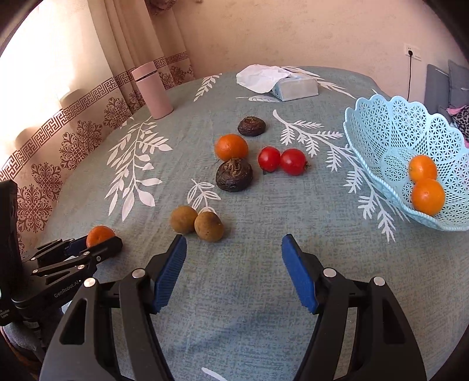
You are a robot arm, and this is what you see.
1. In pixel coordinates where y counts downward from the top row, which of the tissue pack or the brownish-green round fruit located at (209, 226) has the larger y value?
the brownish-green round fruit
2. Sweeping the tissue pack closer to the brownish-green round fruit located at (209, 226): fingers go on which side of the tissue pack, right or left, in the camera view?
right
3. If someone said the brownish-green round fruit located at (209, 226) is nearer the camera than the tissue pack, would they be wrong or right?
right
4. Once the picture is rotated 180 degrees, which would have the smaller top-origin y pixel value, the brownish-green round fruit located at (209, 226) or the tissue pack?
the brownish-green round fruit
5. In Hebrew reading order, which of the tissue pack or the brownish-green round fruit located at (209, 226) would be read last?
the brownish-green round fruit
